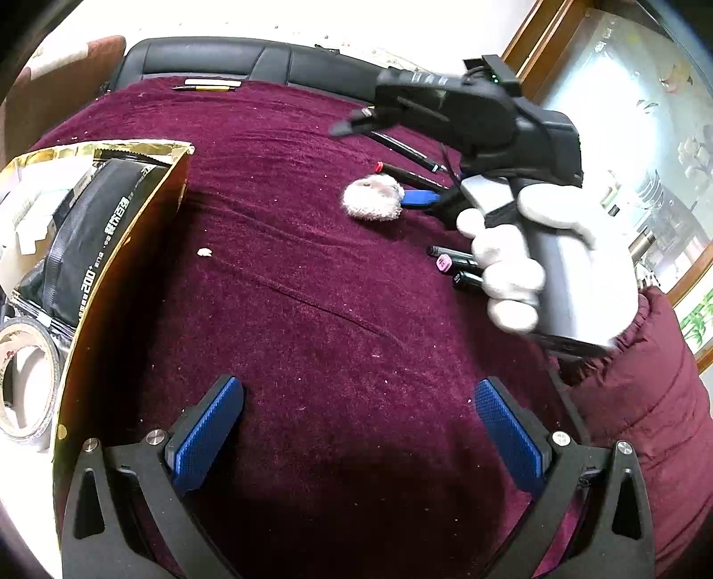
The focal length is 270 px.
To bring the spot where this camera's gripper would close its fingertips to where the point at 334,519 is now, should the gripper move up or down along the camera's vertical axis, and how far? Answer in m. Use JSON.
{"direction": "down", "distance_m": 0.057}

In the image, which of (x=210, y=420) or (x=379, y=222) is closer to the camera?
(x=210, y=420)

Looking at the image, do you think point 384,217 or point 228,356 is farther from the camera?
point 384,217

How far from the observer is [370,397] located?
0.132 meters

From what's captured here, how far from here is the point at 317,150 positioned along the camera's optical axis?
28.2 centimetres

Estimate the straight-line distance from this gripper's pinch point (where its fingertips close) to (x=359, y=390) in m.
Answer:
0.010

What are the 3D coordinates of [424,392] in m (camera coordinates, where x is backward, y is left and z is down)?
(-0.145, -0.037, 0.051)

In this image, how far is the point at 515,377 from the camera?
0.596 feet

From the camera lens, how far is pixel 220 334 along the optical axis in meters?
0.120

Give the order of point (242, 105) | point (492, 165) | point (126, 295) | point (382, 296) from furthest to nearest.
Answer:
1. point (242, 105)
2. point (382, 296)
3. point (492, 165)
4. point (126, 295)

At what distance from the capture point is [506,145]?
0.388 ft

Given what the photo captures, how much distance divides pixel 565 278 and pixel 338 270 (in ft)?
0.433

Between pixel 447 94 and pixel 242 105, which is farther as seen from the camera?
pixel 242 105

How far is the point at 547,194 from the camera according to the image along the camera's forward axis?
9.8 cm

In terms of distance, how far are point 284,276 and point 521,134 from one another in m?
0.157

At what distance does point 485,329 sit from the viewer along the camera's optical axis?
201 millimetres

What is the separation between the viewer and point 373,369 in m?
0.143

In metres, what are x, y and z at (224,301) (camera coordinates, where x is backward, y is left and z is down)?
(-0.131, 0.069, 0.000)

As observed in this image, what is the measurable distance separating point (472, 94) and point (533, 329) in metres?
0.123

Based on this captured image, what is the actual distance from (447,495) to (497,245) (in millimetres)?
130

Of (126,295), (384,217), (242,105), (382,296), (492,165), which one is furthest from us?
(242,105)

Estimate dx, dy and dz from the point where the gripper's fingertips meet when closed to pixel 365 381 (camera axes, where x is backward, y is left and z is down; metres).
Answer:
(-0.005, -0.004, 0.006)

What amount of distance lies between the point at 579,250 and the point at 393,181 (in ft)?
0.528

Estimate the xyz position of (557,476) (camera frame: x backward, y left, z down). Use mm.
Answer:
(-47, -53, 47)

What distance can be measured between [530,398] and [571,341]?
0.370 ft

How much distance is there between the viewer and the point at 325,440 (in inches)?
4.34

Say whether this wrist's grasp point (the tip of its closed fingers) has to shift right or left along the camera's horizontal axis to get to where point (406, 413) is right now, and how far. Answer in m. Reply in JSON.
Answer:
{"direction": "right", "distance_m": 0.025}
